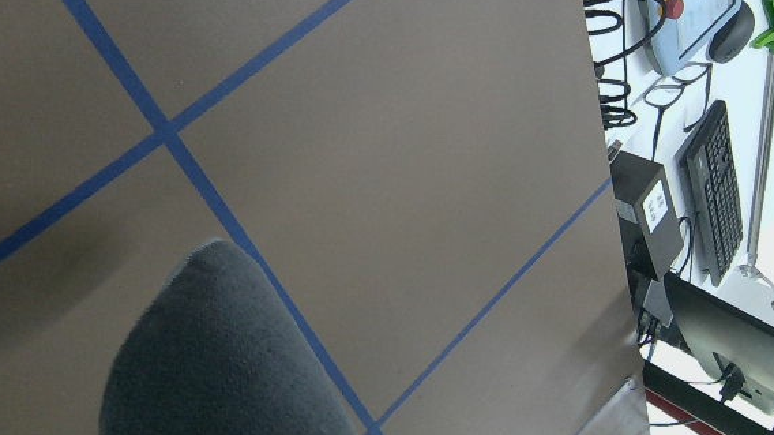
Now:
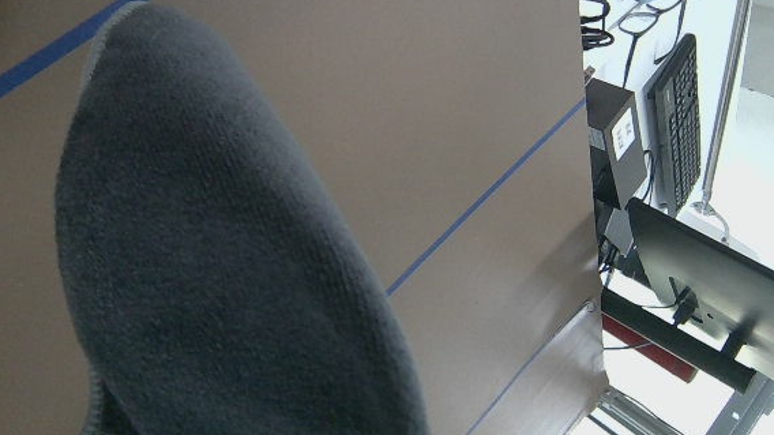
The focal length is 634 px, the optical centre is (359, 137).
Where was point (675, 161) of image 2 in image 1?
[714, 227]
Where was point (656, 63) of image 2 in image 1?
[685, 131]
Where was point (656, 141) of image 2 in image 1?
[692, 207]
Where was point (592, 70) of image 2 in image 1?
[619, 143]
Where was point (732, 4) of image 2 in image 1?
[762, 69]
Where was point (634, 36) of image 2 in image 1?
[660, 109]
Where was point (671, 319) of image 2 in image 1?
[718, 395]
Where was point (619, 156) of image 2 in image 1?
[652, 228]
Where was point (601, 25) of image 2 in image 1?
[624, 103]
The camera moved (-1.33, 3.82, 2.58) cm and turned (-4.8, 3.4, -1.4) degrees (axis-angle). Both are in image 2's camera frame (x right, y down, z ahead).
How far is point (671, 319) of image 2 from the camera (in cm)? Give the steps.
Same point in image 1: (718, 395)
Lens distortion: small
With the camera's turn undone = (718, 395) rotated by (4.8, -3.4, 1.4) degrees = (655, 336)
Shift in y = 336 - 319 = 17 px
Pixels from centre = 336 - 137 = 199 px
Depth = (focal length * move down - pixels from centre * move ahead) / shift = (634 * 3.82 - 199 * 2.58) / 17 = (2421.88 - 513.42) / 17 = 1908.46 / 17 = 112.3 cm
